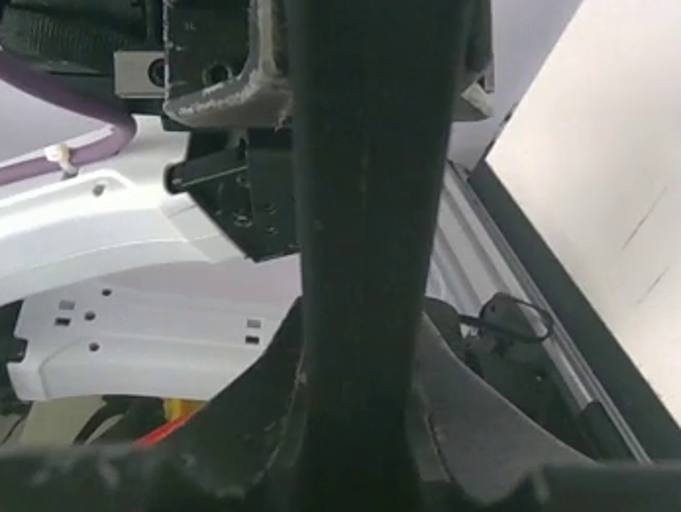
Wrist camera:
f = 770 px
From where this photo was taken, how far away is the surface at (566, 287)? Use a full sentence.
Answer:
From where the picture was taken, the surface at (566, 287) is about 54.2 cm away.
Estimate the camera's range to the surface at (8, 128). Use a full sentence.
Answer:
Looking through the camera, the surface at (8, 128) is about 69.3 cm away.
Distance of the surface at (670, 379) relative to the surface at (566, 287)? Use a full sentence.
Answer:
The real-world distance between the surface at (566, 287) and the surface at (670, 379) is approximately 12.0 cm.
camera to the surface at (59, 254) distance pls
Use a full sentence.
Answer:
The depth of the surface at (59, 254) is 32.5 cm.
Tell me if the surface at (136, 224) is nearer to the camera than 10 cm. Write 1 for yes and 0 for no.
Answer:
0
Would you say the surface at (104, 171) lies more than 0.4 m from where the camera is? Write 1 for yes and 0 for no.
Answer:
0
